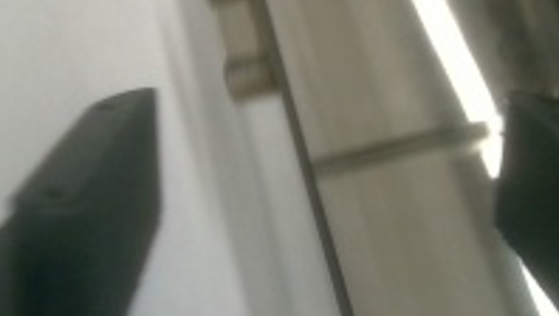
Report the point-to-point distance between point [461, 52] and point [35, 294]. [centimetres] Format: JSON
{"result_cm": 15.7}
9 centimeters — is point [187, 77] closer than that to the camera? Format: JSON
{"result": false}
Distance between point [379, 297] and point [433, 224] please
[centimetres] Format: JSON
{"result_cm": 2.6}
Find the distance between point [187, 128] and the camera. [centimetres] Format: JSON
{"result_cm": 18.3}
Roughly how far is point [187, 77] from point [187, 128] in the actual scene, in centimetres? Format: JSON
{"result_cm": 1.6}
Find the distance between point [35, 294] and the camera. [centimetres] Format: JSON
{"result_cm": 7.0}
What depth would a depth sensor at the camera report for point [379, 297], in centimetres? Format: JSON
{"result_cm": 17.4}
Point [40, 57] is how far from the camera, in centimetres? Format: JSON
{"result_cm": 18.5}
